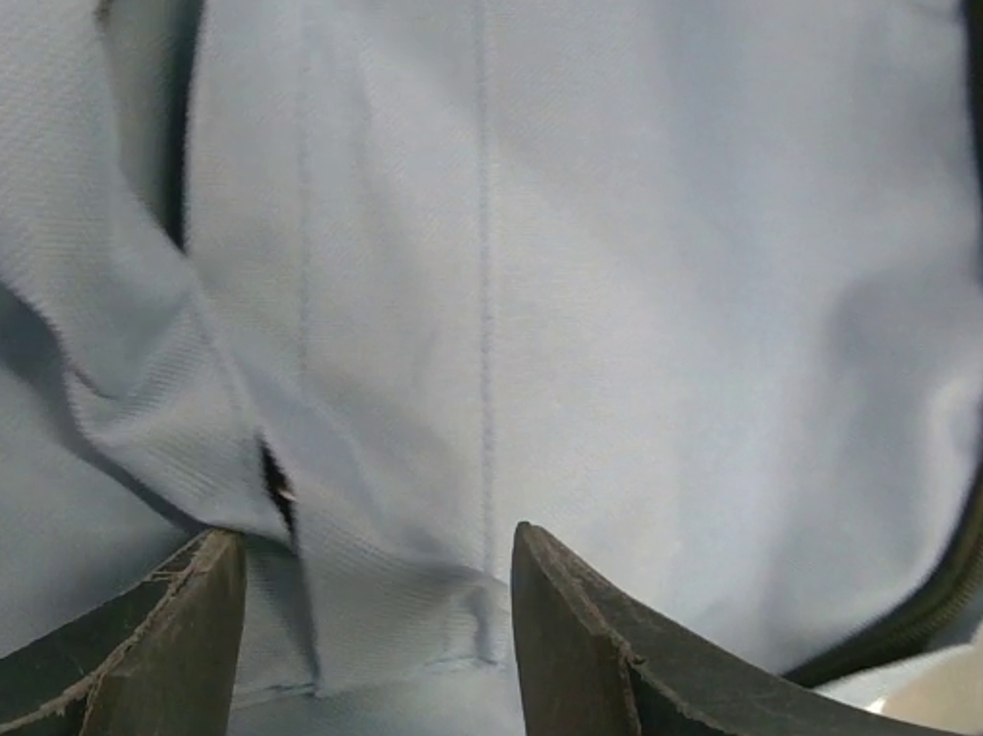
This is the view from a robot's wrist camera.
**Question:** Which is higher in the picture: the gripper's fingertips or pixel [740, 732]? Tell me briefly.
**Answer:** In the picture, the gripper's fingertips appear higher than pixel [740, 732].

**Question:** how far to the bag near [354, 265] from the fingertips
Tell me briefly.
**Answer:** Approximately 54 millimeters.

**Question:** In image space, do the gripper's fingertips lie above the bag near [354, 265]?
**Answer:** No.

